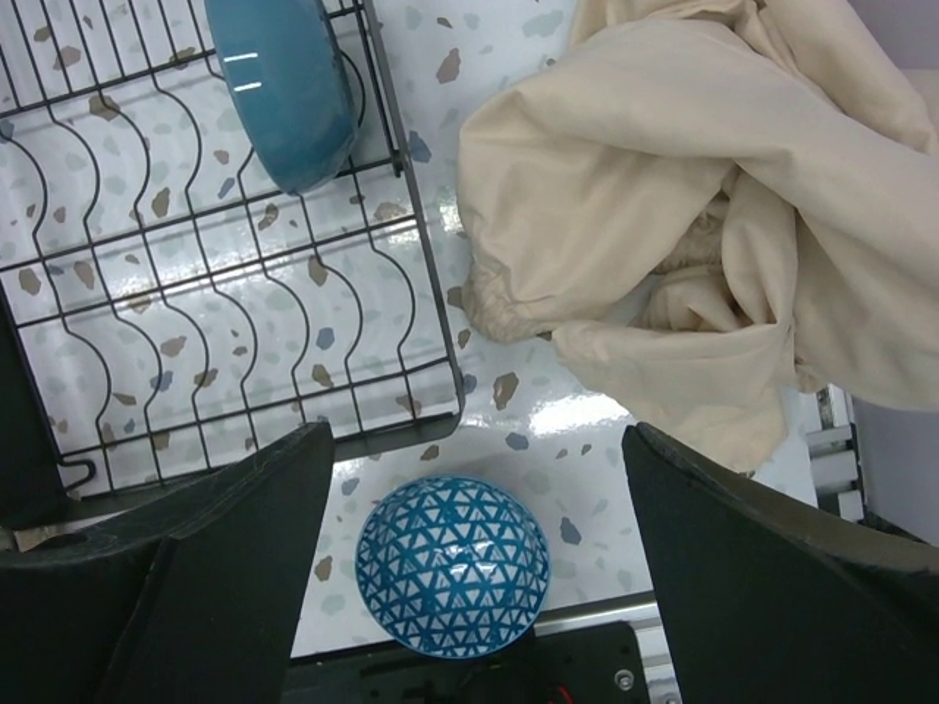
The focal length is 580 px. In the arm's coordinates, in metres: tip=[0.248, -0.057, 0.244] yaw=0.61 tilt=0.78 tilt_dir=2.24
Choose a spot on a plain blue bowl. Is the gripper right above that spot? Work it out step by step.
Plain blue bowl: at (285, 88)
Where the gripper would land: (501, 353)
Gap right in the picture ≈ -0.096 m
Gap up in the picture ≈ 0.130 m
Picture right, in the arm's axes = (cos(yaw), sin(yaw)) = (cos(0.61), sin(0.61)) = (0.820, 0.573)
Picture up, in the arm's axes = (-sin(yaw), cos(yaw)) = (-0.573, 0.820)
Move = gap right * picture right + gap up * picture up = -0.096 * (0.820, 0.573) + 0.130 * (-0.573, 0.820) = (-0.153, 0.052) m
Target = tip + move = (0.248, -0.057) + (-0.153, 0.052) = (0.095, -0.005) m
Distance to move = sqrt((-0.153)^2 + 0.052^2) = 0.162 m
Lined up (within 0.02 m)? 0.162 >= 0.02, so no
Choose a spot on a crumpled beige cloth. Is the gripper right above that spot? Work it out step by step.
Crumpled beige cloth: at (704, 222)
Where the gripper would land: (501, 353)
Gap right in the picture ≈ 0.113 m
Gap up in the picture ≈ 0.077 m
Picture right, in the arm's axes = (cos(yaw), sin(yaw)) = (cos(0.61), sin(0.61)) = (0.820, 0.573)
Picture up, in the arm's axes = (-sin(yaw), cos(yaw)) = (-0.573, 0.820)
Move = gap right * picture right + gap up * picture up = 0.113 * (0.820, 0.573) + 0.077 * (-0.573, 0.820) = (0.049, 0.128) m
Target = tip + move = (0.248, -0.057) + (0.049, 0.128) = (0.297, 0.071) m
Distance to move = sqrt(0.049^2 + 0.128^2) = 0.137 m
Lined up (within 0.02 m)? 0.137 >= 0.02, so no
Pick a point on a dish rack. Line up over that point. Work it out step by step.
Dish rack: at (222, 294)
Where the gripper would land: (501, 353)
Gap right in the picture ≈ -0.188 m
Gap up in the picture ≈ 0.040 m
Picture right, in the arm's axes = (cos(yaw), sin(yaw)) = (cos(0.61), sin(0.61)) = (0.820, 0.573)
Picture up, in the arm's axes = (-sin(yaw), cos(yaw)) = (-0.573, 0.820)
Move = gap right * picture right + gap up * picture up = -0.188 * (0.820, 0.573) + 0.040 * (-0.573, 0.820) = (-0.177, -0.075) m
Target = tip + move = (0.248, -0.057) + (-0.177, -0.075) = (0.071, -0.132) m
Distance to move = sqrt((-0.177)^2 + (-0.075)^2) = 0.192 m
Lined up already (within 0.02 m)? 0.192 >= 0.02, so no
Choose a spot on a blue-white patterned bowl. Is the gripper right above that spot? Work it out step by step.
Blue-white patterned bowl: at (454, 566)
Where the gripper would land: (501, 353)
Gap right in the picture ≈ -0.031 m
Gap up in the picture ≈ -0.146 m
Picture right, in the arm's axes = (cos(yaw), sin(yaw)) = (cos(0.61), sin(0.61)) = (0.820, 0.573)
Picture up, in the arm's axes = (-sin(yaw), cos(yaw)) = (-0.573, 0.820)
Move = gap right * picture right + gap up * picture up = -0.031 * (0.820, 0.573) + (-0.146) * (-0.573, 0.820) = (0.058, -0.137) m
Target = tip + move = (0.248, -0.057) + (0.058, -0.137) = (0.306, -0.194) m
Distance to move = sqrt(0.058^2 + (-0.137)^2) = 0.149 m
Lined up (within 0.02 m)? 0.149 >= 0.02, so no
